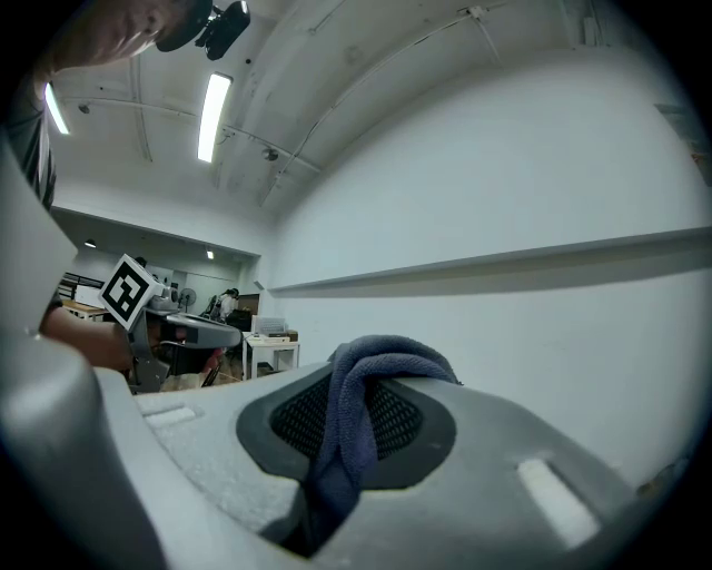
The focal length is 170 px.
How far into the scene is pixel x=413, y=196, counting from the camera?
97.4 cm

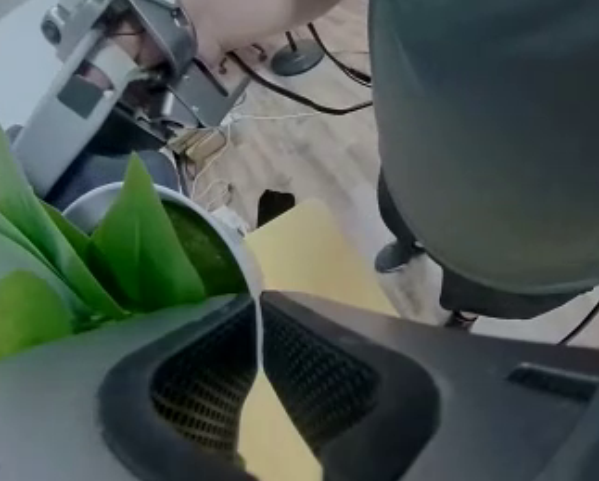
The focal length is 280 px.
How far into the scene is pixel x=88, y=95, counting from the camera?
9.4 cm

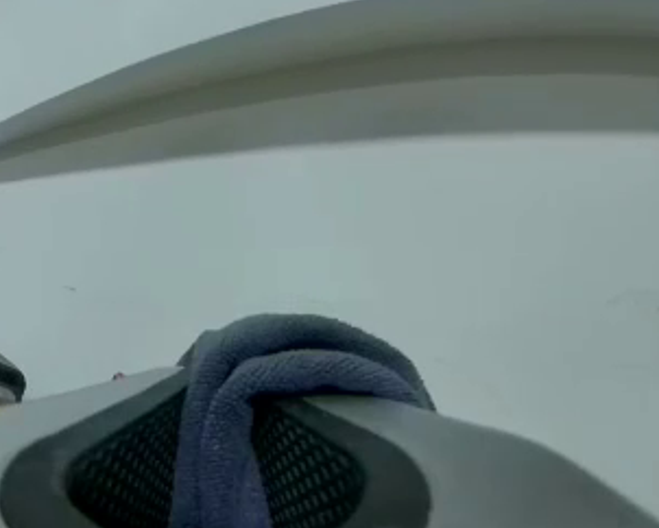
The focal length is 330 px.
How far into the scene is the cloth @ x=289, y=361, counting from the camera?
9.4 cm

